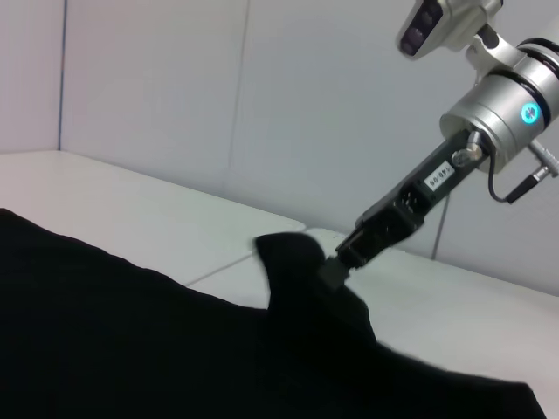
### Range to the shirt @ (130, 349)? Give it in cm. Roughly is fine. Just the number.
43

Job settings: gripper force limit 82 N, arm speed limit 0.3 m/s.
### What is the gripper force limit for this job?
82 N

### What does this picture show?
A robot arm with a dark gripper is holding up part of a black cloth that is spread over a white surface.

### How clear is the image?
It is evenly lit but slightly soft, and the black areas show almost no detail.

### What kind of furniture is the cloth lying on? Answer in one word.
Table

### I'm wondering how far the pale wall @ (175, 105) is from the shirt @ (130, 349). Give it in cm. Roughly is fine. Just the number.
64

